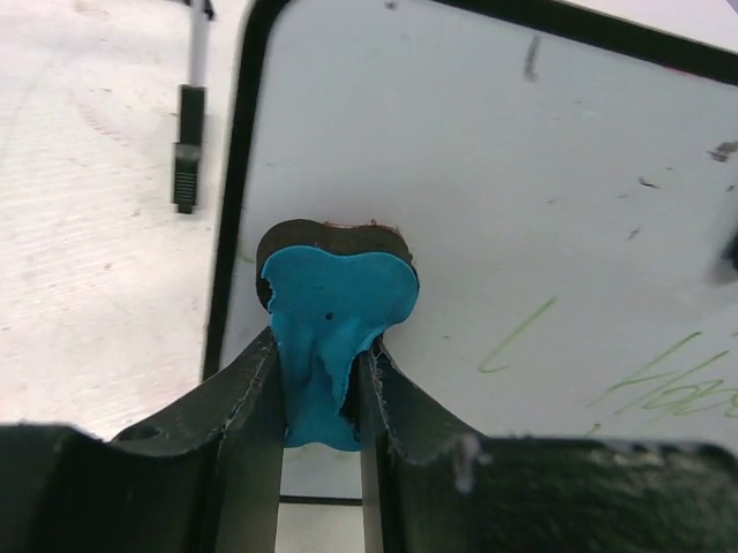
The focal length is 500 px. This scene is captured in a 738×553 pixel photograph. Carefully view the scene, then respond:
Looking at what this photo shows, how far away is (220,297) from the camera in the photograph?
0.136 meters

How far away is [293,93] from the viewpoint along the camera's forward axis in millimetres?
105

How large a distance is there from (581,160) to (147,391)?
8.02 inches

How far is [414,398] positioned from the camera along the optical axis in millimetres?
93

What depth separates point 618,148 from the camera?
0.394 feet

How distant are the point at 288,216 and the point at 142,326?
0.152 metres

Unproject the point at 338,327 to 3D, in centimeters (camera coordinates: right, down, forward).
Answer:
(-0.8, 1.3, 12.2)

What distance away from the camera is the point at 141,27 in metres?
0.310

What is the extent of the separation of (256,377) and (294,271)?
2.6 centimetres

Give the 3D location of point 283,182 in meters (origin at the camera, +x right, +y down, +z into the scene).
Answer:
(-0.020, -0.022, 0.117)

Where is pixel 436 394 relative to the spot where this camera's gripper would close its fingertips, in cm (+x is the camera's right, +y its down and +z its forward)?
(3.7, 2.2, 2.5)

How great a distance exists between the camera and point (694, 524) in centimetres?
3.1

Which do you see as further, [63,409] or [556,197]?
[63,409]

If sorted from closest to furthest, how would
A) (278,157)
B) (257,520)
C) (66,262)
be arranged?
(257,520), (278,157), (66,262)

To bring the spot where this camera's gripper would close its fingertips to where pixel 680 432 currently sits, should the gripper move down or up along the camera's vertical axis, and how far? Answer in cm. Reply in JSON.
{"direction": "down", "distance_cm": 4.5}

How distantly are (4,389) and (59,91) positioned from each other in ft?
0.560

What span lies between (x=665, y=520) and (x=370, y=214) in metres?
0.099

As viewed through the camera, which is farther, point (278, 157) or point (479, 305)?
point (479, 305)

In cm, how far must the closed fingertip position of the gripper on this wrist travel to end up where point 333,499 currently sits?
11.4

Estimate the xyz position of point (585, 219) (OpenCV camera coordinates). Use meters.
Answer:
(0.056, -0.015, 0.133)

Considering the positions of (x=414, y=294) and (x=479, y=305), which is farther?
(x=479, y=305)

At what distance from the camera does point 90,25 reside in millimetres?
299

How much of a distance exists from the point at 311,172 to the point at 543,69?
5.4 centimetres

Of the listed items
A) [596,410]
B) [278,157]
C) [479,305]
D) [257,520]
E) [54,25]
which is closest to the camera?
[257,520]

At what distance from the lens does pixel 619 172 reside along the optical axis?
0.125 m

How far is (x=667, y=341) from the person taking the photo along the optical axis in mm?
169

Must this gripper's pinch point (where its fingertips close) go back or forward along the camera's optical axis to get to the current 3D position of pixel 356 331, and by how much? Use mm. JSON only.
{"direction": "back", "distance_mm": 27}
